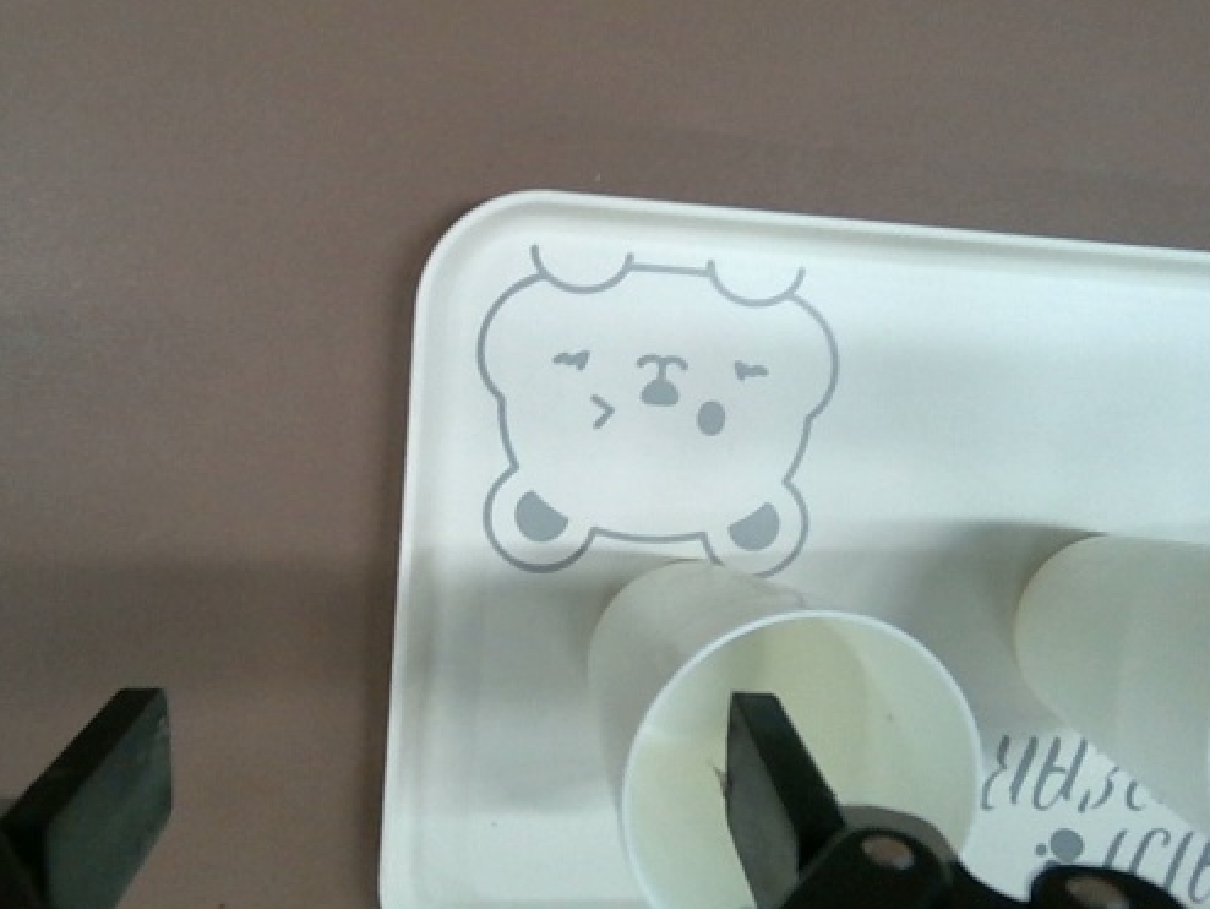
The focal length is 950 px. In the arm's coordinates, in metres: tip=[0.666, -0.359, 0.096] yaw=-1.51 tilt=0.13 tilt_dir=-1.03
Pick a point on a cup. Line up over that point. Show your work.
Cup: at (699, 633)
Spot straight below the gripper: (430, 600)
Error right in the image: about 0.056 m
Error up in the image: about 0.008 m, ignoring height (the point only appears below the landing spot because of the viewpoint)
Image right, in the arm's axes = (cos(yaw), sin(yaw)) = (cos(-1.51), sin(-1.51)) = (0.061, -0.998)
Image up, in the arm's axes = (-sin(yaw), cos(yaw)) = (0.998, 0.061)
Move = error right * image right + error up * image up = 0.056 * (0.061, -0.998) + 0.008 * (0.998, 0.061) = (0.011, -0.055) m
New position = tip + move = (0.666, -0.359) + (0.011, -0.055) = (0.677, -0.414) m
Distance to move = sqrt(0.011^2 + (-0.055)^2) = 0.056 m
Lined up before the move (within 0.02 m)? 0.056 >= 0.02, so no
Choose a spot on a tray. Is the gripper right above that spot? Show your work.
Tray: at (878, 417)
Spot straight below the gripper: (430, 600)
Error right in the image: about 0.131 m
Error up in the image: about 0.048 m
Image right, in the arm's axes = (cos(yaw), sin(yaw)) = (cos(-1.51), sin(-1.51)) = (0.061, -0.998)
Image up, in the arm's axes = (-sin(yaw), cos(yaw)) = (0.998, 0.061)
Move = error right * image right + error up * image up = 0.131 * (0.061, -0.998) + 0.048 * (0.998, 0.061) = (0.056, -0.128) m
New position = tip + move = (0.666, -0.359) + (0.056, -0.128) = (0.722, -0.487) m
Distance to move = sqrt(0.056^2 + (-0.128)^2) = 0.140 m
Lined up (within 0.02 m)? 0.140 >= 0.02, so no
